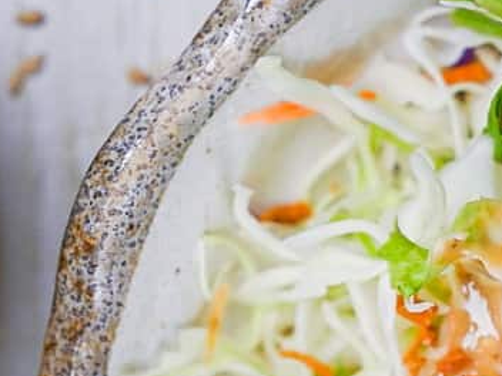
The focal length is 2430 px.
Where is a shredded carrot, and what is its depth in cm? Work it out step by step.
Location: (288, 111)
Opposite edges: (240, 121), (377, 94)
Apparent size = √((377 − 240)² + (121 − 94)²) = 140 px
Actual size ≈ 1.7 cm
Distance from the camera = focal length × actual size ÷ apparent size = 2430 × 1.7 ÷ 140 = 29.5 cm
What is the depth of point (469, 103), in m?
0.299
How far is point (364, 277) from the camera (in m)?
0.296
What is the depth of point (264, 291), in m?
0.302
